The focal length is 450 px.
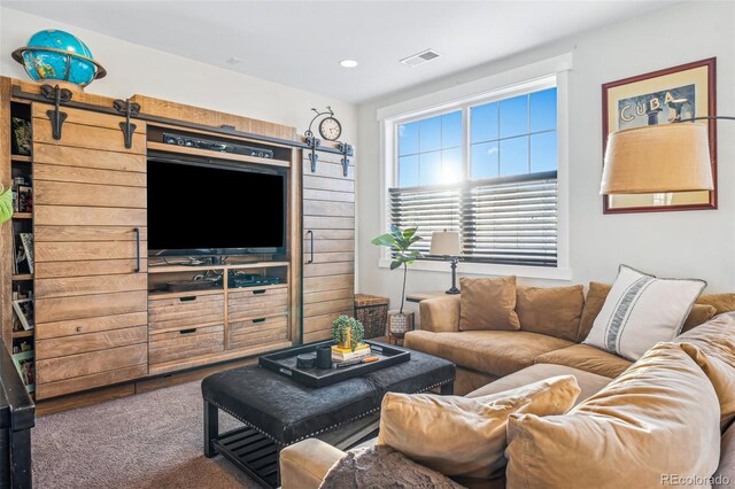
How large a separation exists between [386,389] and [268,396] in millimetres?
566

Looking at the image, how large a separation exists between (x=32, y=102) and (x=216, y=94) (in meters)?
1.58

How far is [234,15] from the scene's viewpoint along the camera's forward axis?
3170 millimetres

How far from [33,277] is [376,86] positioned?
11.2 ft

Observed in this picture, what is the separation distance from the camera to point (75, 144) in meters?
3.00

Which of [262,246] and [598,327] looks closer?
[598,327]

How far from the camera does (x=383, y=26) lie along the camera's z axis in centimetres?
334

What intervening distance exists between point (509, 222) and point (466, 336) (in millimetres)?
1339

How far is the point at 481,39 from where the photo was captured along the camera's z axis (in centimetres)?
356

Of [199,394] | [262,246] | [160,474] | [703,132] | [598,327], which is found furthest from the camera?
[262,246]

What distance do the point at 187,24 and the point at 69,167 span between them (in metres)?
1.33

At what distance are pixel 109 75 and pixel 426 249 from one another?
3232 mm

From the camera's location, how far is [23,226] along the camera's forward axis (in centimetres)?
311

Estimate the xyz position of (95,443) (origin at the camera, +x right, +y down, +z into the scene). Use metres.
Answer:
(-1.51, 1.11, 2.50)

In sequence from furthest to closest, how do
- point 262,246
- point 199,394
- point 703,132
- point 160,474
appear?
point 262,246
point 199,394
point 160,474
point 703,132

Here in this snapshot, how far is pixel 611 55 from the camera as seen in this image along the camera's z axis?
3.34 metres

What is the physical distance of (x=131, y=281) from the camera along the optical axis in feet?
10.6

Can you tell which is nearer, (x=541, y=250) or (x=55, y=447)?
(x=55, y=447)

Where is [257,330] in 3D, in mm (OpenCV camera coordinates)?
(-991, 773, 4051)

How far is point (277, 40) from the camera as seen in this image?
358cm

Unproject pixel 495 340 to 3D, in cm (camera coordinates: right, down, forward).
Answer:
(87, 65, 305)

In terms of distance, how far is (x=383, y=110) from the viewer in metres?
5.01

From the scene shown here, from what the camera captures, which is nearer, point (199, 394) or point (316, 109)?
point (199, 394)
